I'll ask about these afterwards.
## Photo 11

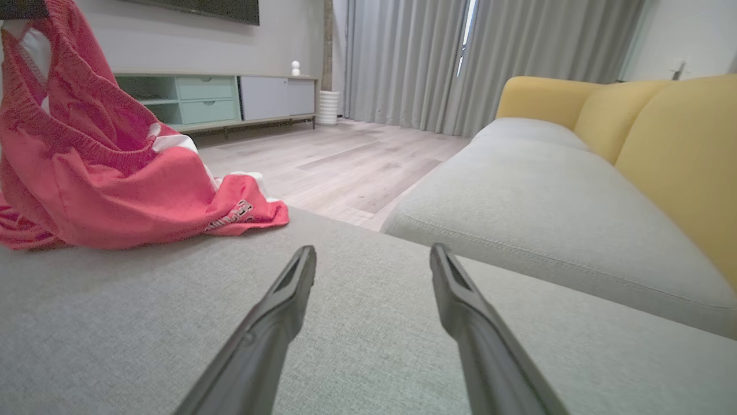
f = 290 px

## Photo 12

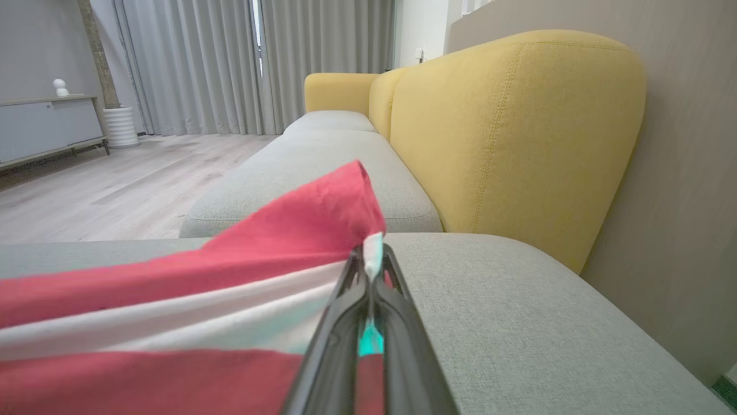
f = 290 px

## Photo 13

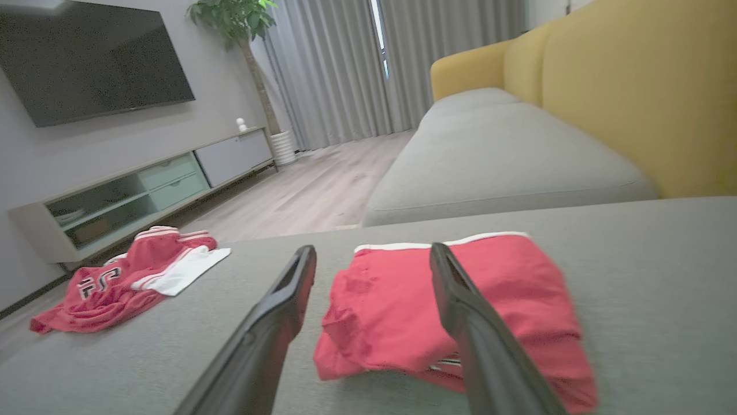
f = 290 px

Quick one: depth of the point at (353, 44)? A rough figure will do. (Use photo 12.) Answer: about 11 feet
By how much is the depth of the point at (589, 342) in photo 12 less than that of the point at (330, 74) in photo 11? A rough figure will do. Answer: 10 feet
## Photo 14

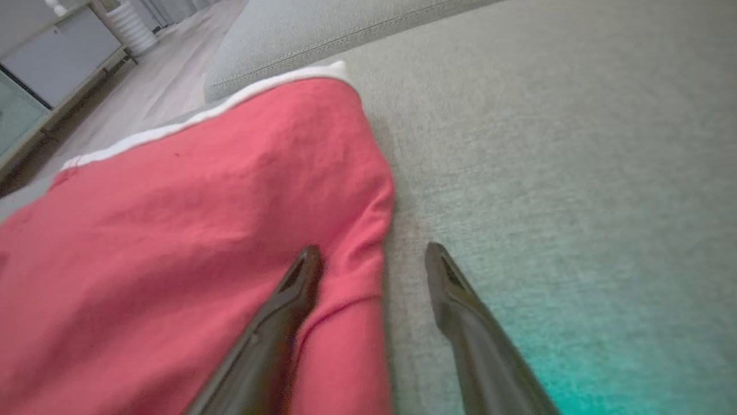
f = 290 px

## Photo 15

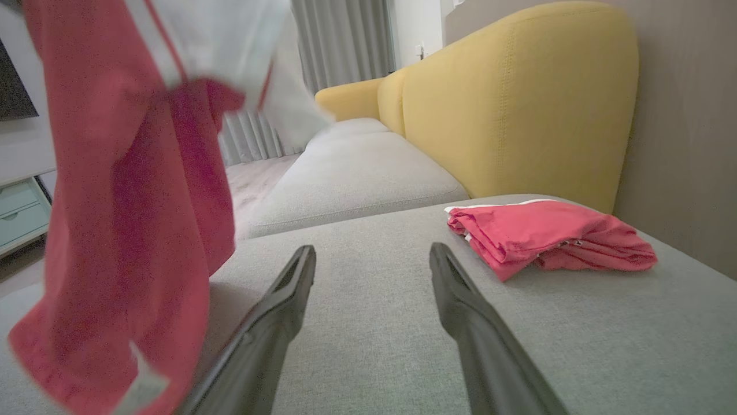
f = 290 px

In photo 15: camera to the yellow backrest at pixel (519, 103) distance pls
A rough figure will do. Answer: about 2 feet
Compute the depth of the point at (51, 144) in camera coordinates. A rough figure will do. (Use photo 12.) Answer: about 6 feet
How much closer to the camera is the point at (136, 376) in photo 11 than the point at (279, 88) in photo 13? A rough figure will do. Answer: 12 feet
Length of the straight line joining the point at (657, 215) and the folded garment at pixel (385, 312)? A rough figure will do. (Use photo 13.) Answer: about 1 foot
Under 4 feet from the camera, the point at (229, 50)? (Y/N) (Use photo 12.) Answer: N
